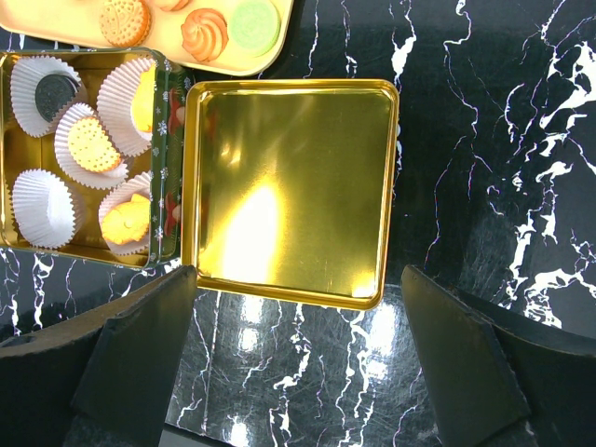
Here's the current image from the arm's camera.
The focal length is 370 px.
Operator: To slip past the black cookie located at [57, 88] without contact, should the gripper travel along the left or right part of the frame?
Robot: Right.
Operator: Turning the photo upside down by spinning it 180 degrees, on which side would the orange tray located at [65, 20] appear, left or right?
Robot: Right.
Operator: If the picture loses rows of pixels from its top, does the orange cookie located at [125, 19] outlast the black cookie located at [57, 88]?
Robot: No.
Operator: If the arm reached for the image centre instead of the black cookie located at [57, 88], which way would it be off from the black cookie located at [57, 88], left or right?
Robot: Right.
